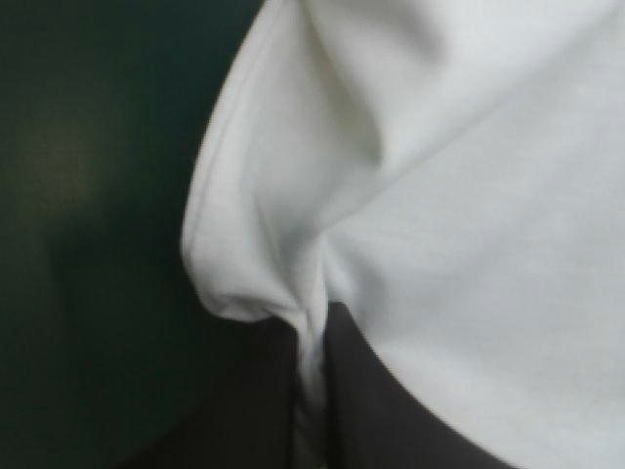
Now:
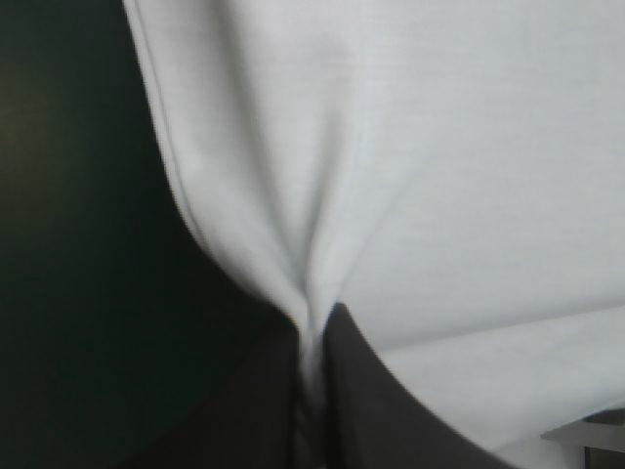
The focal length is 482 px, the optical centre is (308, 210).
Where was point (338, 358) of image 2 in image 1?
on the gripper
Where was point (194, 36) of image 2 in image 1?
out of view
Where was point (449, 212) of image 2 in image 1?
out of view
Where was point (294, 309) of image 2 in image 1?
moved
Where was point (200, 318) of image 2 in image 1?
out of view
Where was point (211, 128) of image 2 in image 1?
out of view
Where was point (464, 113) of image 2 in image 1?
out of view
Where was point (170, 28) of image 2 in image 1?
out of view
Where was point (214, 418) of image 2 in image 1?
on the gripper
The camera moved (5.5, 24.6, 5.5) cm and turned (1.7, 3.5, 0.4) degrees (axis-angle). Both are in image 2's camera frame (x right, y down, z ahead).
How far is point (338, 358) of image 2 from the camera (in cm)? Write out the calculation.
In image 1: it moves with the camera, so can't triangulate
Depth by eye ≈ 8.9 cm
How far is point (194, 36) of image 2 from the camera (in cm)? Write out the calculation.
In image 1: out of view, so can't triangulate
Depth by eye ≈ 12.3 cm
